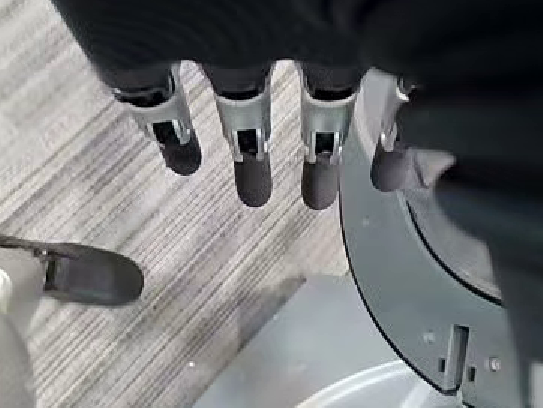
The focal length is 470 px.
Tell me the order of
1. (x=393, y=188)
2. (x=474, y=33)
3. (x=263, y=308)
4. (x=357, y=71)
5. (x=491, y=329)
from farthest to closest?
(x=263, y=308) > (x=491, y=329) > (x=393, y=188) > (x=357, y=71) > (x=474, y=33)

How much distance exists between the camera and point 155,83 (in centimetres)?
11.3

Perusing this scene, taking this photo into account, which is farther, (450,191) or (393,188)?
(393,188)

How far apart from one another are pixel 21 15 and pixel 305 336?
465mm

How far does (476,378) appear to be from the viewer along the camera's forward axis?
0.304 meters

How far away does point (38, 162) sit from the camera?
544 mm

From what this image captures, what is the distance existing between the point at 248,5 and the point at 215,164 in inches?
21.79

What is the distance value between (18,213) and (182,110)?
46.4 centimetres

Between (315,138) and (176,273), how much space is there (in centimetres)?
47.9

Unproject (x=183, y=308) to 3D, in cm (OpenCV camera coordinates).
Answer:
(-11.4, 13.6, 60.3)

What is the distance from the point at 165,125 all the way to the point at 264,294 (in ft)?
1.713

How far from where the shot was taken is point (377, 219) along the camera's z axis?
1.188ft

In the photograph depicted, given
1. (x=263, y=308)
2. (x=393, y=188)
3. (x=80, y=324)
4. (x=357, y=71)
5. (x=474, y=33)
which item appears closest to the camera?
(x=474, y=33)

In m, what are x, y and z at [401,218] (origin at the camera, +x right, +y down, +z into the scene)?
(0.097, 0.011, 0.346)

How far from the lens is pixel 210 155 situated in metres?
0.621

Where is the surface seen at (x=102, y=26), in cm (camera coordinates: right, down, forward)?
(-2.7, -2.9, 8.3)

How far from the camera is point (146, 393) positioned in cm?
58.2

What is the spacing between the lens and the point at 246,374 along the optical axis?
1.779 feet

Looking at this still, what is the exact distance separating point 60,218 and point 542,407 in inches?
21.75

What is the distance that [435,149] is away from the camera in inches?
2.81

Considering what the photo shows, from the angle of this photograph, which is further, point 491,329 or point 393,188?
point 491,329

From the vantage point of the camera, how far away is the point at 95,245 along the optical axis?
1.846 feet

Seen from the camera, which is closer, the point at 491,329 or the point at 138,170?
the point at 491,329
